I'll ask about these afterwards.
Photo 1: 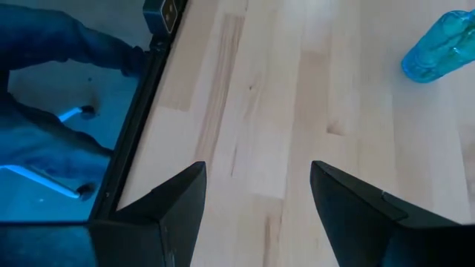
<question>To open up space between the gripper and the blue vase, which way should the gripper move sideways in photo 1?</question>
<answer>left</answer>
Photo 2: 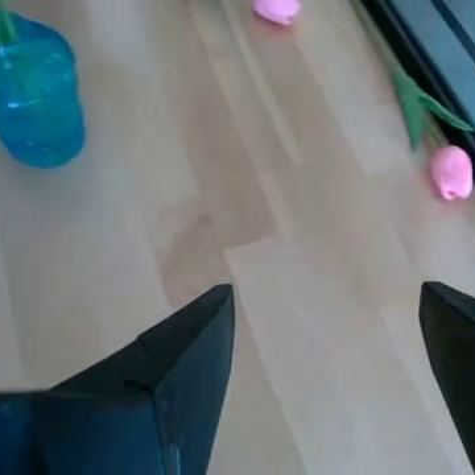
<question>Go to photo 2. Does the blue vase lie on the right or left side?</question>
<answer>left</answer>
